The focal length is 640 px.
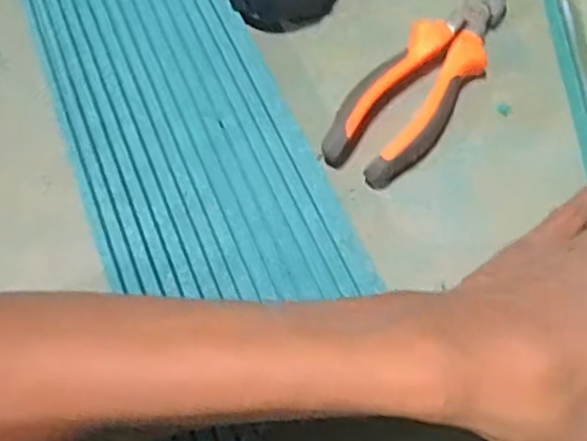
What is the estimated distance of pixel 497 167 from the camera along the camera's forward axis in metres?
0.355

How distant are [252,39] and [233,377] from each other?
23.5cm

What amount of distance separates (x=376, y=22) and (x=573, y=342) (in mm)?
246

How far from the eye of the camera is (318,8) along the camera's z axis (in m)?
0.390

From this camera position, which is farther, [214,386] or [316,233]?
[316,233]

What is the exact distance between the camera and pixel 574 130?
35.6 cm

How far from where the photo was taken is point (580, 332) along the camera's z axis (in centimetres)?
23.2

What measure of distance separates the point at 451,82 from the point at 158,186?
176mm

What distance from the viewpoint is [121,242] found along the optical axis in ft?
1.148

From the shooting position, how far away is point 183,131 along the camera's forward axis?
0.376m

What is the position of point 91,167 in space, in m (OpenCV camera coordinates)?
(-0.112, -0.032, 0.369)

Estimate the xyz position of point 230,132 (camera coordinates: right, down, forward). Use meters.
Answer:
(-0.035, -0.052, 0.370)

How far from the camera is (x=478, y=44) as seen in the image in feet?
1.180

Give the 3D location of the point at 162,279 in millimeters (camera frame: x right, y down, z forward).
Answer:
(-65, 28, 339)

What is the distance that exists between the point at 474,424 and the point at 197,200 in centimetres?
19.2

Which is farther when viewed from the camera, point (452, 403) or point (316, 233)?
point (316, 233)

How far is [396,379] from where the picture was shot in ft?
0.738

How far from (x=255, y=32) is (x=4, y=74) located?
16.5 centimetres

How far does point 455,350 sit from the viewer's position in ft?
0.731

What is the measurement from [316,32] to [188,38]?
0.266ft
